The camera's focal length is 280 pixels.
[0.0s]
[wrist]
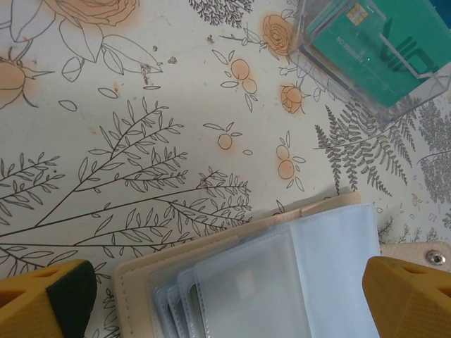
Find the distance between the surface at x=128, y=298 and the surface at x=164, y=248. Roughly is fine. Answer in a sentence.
The real-world distance between the surface at x=128, y=298 and the surface at x=164, y=248 is approximately 2 cm.
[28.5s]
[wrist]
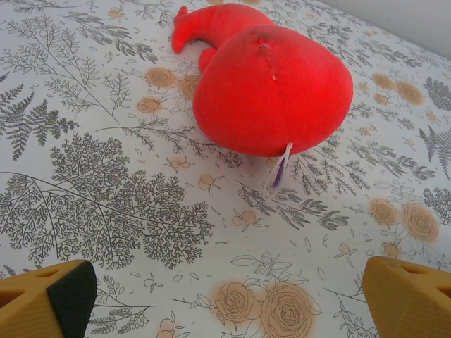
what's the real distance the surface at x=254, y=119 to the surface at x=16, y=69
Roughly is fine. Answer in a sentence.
Taking depth into account, the surface at x=254, y=119 and the surface at x=16, y=69 are 22 cm apart.
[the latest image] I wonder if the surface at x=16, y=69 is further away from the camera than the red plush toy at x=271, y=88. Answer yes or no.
Yes.
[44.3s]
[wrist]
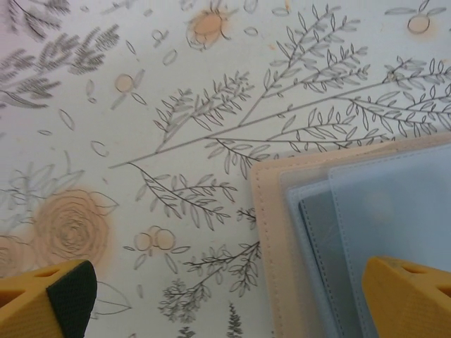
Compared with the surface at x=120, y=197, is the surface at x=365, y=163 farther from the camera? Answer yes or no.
No.
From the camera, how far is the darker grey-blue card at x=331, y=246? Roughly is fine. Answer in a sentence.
The z-distance from the camera to the darker grey-blue card at x=331, y=246 is 11 cm.
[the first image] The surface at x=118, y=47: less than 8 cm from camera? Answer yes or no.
No.
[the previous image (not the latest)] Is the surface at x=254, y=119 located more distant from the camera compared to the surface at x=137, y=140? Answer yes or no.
No.
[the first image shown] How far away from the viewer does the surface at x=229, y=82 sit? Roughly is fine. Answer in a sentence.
The surface at x=229, y=82 is at a depth of 14 cm.
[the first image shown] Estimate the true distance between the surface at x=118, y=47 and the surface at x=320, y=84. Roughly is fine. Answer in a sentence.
The 3D distance between the surface at x=118, y=47 and the surface at x=320, y=84 comes to 13 cm.
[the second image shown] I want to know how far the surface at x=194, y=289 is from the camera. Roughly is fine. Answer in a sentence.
The depth of the surface at x=194, y=289 is 20 cm.
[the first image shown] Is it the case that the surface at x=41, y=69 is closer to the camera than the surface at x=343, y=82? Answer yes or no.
Yes.
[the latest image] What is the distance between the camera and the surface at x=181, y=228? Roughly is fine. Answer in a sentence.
The surface at x=181, y=228 has a depth from the camera of 12 cm.
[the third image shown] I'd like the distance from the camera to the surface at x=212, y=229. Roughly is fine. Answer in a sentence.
The camera sees the surface at x=212, y=229 at a depth of 12 cm.
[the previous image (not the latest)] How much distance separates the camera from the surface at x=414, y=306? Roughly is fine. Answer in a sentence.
The camera depth at the surface at x=414, y=306 is 7 cm.
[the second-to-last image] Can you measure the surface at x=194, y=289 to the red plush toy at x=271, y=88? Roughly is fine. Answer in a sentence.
The distance separating the surface at x=194, y=289 and the red plush toy at x=271, y=88 is roughly 15 cm.
